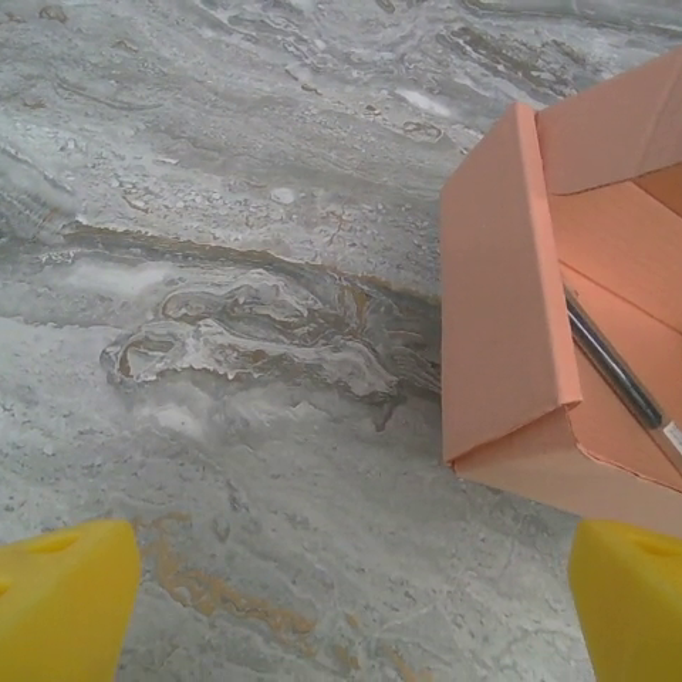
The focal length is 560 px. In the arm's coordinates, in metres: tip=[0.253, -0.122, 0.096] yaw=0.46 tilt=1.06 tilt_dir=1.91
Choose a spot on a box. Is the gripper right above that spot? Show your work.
Box: pixel (544, 220)
Spot straight below the gripper: (292, 622)
Gap right in the image ≈ 0.047 m
Gap up in the image ≈ 0.079 m
Image right, in the arm's axes = (cos(yaw), sin(yaw)) = (cos(0.46), sin(0.46)) = (0.896, 0.444)
Image up, in the arm's axes = (-sin(yaw), cos(yaw)) = (-0.444, 0.896)
Move = gap right × image right + gap up × image up = 0.047 × (0.896, 0.444) + 0.079 × (-0.444, 0.896) = (0.007, 0.092) m
New position = tip + move = (0.253, -0.122) + (0.007, 0.092) = (0.260, -0.030) m
Distance to move = √(0.007² + 0.092²) = 0.092 m
Lined up (within 0.02 m)? 0.092 ≥ 0.02, so no
